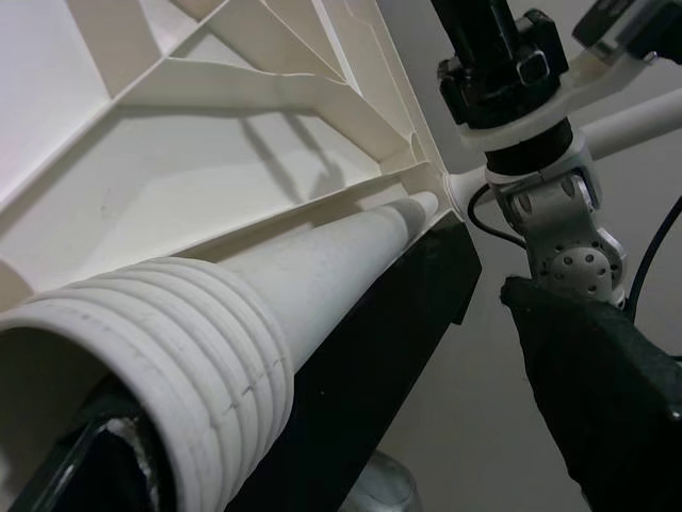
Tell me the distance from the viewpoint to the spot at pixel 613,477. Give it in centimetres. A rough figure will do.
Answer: 7
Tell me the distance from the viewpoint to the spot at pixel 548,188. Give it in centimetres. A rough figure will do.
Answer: 26
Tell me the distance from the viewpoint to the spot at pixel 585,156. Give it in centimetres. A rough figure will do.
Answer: 25
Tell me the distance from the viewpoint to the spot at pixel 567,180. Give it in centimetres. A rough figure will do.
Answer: 25
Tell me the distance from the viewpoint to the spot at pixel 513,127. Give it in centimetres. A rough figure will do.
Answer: 22
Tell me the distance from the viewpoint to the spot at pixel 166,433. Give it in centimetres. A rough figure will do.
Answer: 6
